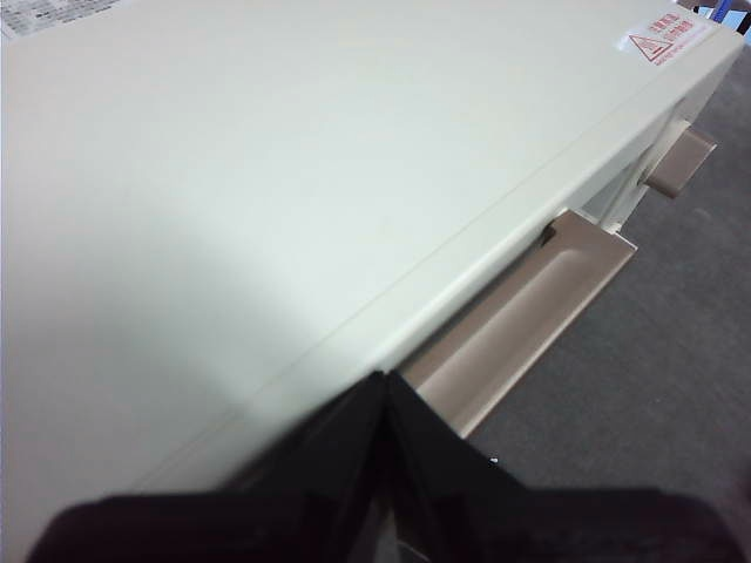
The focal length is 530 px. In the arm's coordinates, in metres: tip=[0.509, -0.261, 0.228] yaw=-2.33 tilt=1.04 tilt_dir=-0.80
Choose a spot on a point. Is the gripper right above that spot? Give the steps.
Point: at (385, 377)
Where the gripper would land: (388, 410)
Error right in the picture ≈ -0.001 m
Error up in the picture ≈ 0.008 m
Picture right, in the arm's axes = (cos(yaw), sin(yaw)) = (cos(-2.33), sin(-2.33)) = (-0.688, -0.725)
Picture up, in the arm's axes = (-sin(yaw), cos(yaw)) = (0.725, -0.688)
Move = error right · picture right + error up · picture up = -0.001 · (-0.688, -0.725) + 0.008 · (0.725, -0.688) = (0.006, -0.005) m
Goal = tip + move = (0.509, -0.261) + (0.006, -0.005) = (0.515, -0.266) m
Distance to move = √(0.006² + (-0.005)²) = 0.008 m
Lined up (within 0.02 m)? 0.008 < 0.02, so yes
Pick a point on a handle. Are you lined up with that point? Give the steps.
Handle: at (515, 327)
Where the gripper would land: (388, 410)
Error right in the picture ≈ 0.038 m
Error up in the picture ≈ 0.032 m
Picture right, in the arm's axes = (cos(yaw), sin(yaw)) = (cos(-2.33), sin(-2.33)) = (-0.688, -0.725)
Picture up, in the arm's axes = (-sin(yaw), cos(yaw)) = (0.725, -0.688)
Move = error right · picture right + error up · picture up = 0.038 · (-0.688, -0.725) + 0.032 · (0.725, -0.688) = (-0.003, -0.050) m
Goal = tip + move = (0.509, -0.261) + (-0.003, -0.050) = (0.506, -0.311) m
Distance to move = √((-0.003)² + (-0.050)²) = 0.050 m
Lined up (within 0.02 m)? 0.050 ≥ 0.02, so no
